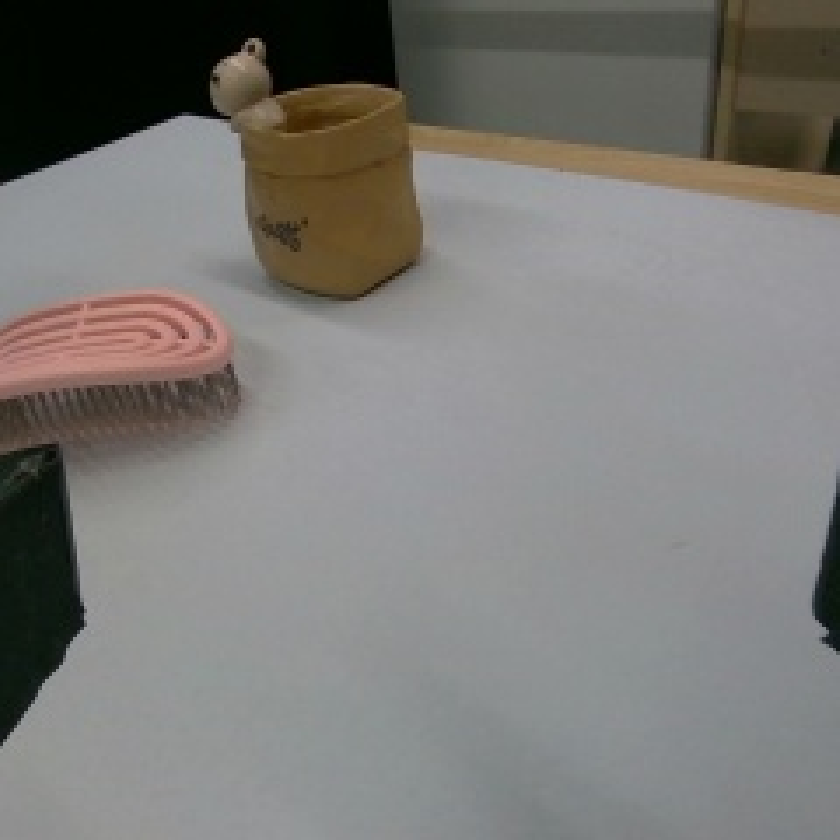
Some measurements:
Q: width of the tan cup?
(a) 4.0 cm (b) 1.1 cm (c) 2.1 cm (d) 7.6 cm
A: d
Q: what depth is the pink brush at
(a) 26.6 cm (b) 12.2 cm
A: a
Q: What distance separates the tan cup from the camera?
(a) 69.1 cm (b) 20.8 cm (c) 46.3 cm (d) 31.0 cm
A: d
